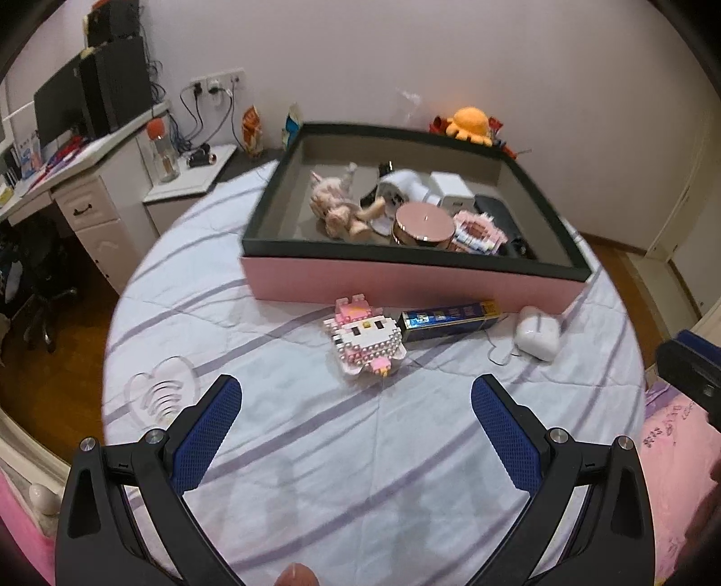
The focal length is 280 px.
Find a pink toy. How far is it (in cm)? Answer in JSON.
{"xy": [366, 338], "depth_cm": 16.6}
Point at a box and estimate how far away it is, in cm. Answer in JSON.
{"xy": [291, 261], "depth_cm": 17.5}
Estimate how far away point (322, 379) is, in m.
0.172
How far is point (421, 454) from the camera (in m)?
0.145
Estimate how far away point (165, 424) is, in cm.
13.8
